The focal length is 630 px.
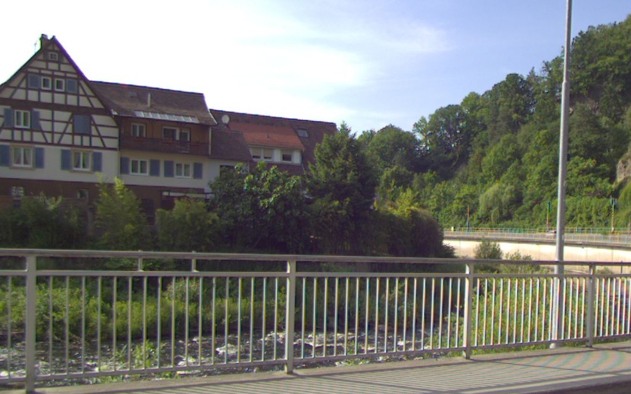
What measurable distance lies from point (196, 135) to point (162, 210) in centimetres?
922

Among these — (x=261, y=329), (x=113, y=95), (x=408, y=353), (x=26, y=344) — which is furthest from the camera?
(x=113, y=95)

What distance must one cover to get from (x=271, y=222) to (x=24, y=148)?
18.0 metres

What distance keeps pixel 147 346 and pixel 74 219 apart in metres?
38.0

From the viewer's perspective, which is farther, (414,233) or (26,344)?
(414,233)

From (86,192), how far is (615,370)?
153 feet

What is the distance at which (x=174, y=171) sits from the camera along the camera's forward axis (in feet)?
170

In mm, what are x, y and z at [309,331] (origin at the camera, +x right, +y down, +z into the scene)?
(-55, 1392, 6762)

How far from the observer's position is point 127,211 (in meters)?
43.0

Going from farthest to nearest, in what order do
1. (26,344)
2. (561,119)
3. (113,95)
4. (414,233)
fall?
(414,233) → (113,95) → (561,119) → (26,344)

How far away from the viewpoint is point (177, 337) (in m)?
5.96

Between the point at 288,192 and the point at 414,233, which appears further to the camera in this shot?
the point at 414,233

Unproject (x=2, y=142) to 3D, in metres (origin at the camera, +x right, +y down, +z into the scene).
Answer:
(-21.46, -3.54, 46.47)

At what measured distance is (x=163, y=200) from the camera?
154 feet

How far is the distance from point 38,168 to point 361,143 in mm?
24391

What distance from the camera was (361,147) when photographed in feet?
176

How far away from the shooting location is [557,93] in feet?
29.2

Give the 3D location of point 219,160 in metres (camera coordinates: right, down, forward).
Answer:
(-7.03, -2.60, 48.49)

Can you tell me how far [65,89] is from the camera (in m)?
48.2

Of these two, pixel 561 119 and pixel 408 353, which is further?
pixel 561 119

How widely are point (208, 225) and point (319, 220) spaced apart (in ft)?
32.1

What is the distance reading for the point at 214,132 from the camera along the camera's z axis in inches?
2162

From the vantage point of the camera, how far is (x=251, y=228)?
168 ft
